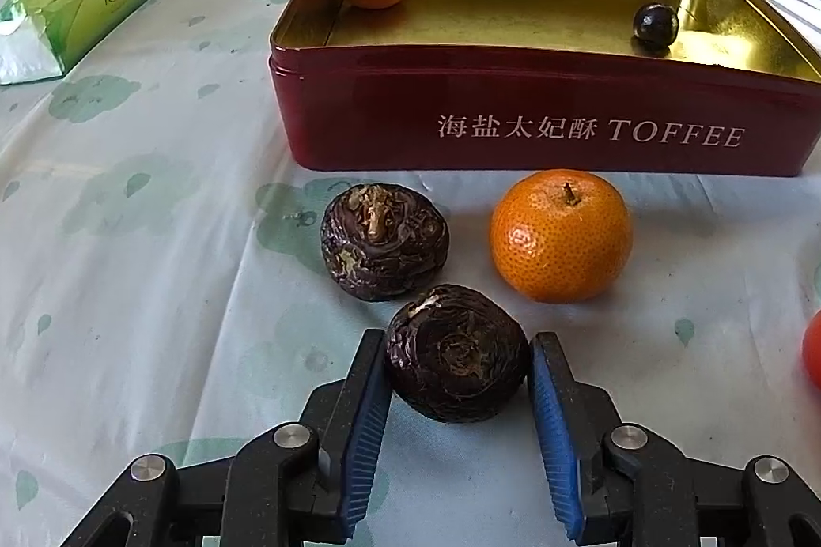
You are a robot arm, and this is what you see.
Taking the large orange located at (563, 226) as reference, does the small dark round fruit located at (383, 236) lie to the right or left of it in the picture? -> left
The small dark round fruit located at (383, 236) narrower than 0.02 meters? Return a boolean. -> false
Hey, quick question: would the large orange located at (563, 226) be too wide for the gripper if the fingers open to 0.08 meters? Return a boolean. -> false
